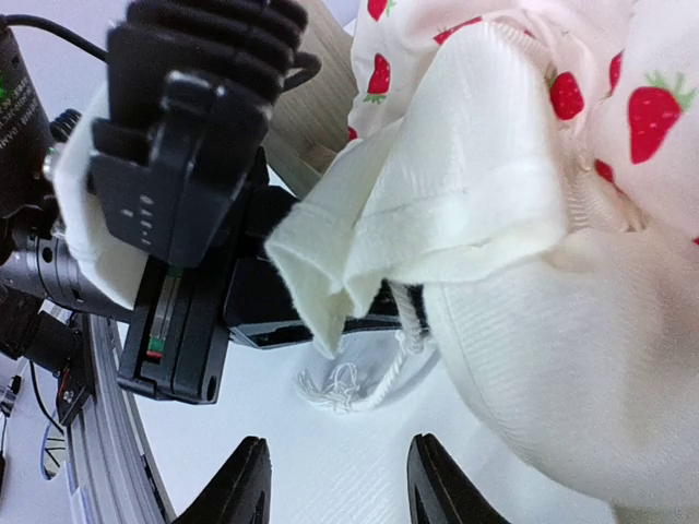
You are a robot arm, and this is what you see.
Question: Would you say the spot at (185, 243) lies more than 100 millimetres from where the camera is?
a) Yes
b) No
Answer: b

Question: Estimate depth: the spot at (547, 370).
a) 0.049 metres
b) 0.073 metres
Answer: a

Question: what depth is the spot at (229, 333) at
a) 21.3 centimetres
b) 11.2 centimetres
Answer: b

